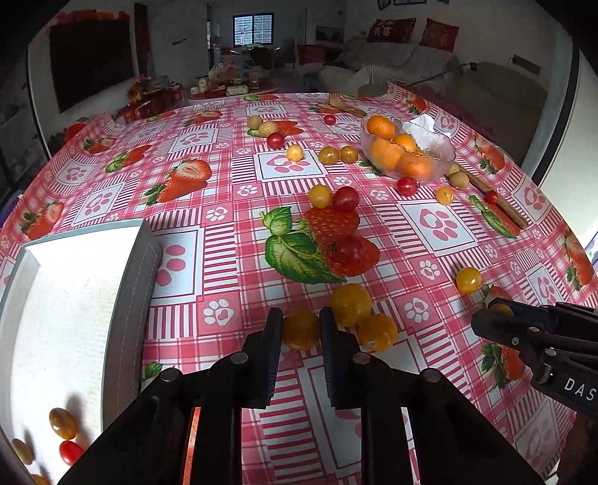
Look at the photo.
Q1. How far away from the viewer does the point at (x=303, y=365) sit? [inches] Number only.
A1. 4.6

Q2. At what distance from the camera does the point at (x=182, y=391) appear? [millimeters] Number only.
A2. 63

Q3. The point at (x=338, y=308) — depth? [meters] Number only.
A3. 0.123

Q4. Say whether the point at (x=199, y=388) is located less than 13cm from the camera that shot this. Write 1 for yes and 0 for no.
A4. 1

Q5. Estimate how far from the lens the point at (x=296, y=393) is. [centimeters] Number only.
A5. 10.8

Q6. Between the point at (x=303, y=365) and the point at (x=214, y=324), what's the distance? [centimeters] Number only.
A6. 5.8

